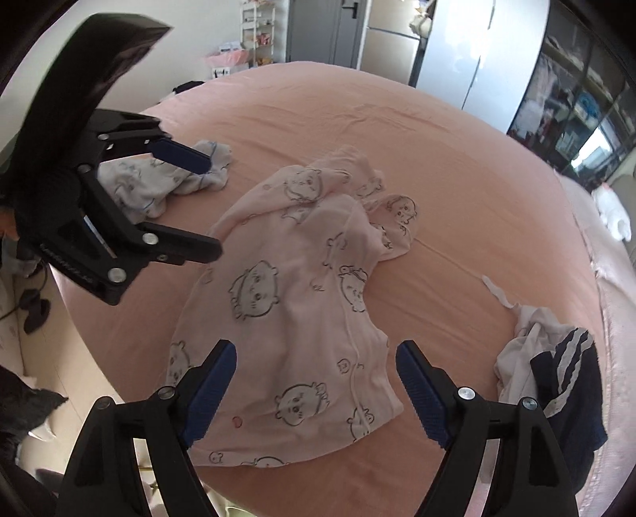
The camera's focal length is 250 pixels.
Q1. Estimate the distance that separates the point at 310,144 and the point at 353,416. [mm] Roughly is fine. Digits only.
A1. 415

Q2. How far is the point at 241,190 away from the point at 127,315 (mm)? Roughly is fine. Digits only.
A2. 217

Q3. Tell me how far into the scene the point at 398,482 sits, measured from the camera. [mm] Roughly is fine. Digits only.
A3. 150

Q4. Please tell me the depth of the point at 241,190 as seen from the camera. [mm] Roughly is fine. Digits only.
A4. 313

